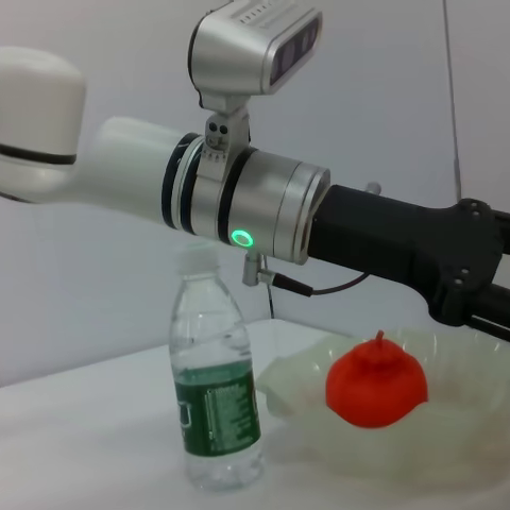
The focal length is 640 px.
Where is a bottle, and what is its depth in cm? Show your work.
Position in the image: (209, 337)
Edges: (173, 371), (251, 362)
Size in the image = sqrt((251 - 173)^2 + (371 - 362)^2) = 79 px
Physical size ≈ 5.8 cm
Distance from the camera = focal length * physical size / size in the image = 640 * 5.8 / 79 = 47.0 cm
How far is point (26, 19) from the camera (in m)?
0.802
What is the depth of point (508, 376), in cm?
53.2
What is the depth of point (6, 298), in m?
0.821
